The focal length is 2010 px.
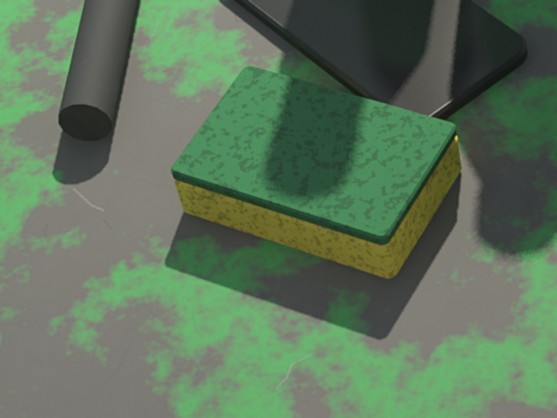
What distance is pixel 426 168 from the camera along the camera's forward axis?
0.832 meters

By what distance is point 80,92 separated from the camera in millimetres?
900

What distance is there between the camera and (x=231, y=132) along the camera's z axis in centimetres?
86.4

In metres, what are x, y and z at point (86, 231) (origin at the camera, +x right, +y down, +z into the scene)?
(-0.084, 0.010, 0.880)

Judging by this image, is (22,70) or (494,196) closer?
(494,196)

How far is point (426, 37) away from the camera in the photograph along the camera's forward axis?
0.911 m

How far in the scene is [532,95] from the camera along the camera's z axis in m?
0.888

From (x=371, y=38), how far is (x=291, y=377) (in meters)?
0.185

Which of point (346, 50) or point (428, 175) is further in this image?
point (346, 50)

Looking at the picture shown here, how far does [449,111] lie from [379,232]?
0.094 m

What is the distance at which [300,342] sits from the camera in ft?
2.690

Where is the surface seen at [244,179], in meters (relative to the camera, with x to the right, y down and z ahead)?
(-0.014, -0.012, 0.845)

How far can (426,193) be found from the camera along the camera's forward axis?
836 mm

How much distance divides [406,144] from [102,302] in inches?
5.72

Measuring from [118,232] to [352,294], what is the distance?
0.370 feet

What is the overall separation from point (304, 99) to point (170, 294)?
0.103 metres

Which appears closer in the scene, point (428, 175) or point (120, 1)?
point (428, 175)

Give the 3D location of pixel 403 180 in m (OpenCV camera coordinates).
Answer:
(0.052, -0.012, 0.830)

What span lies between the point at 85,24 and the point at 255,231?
145mm

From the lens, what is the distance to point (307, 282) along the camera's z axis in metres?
0.840

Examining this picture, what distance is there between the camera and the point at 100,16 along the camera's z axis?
931mm
